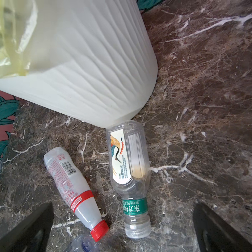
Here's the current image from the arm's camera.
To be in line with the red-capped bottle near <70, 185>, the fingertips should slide 0.10 m left.
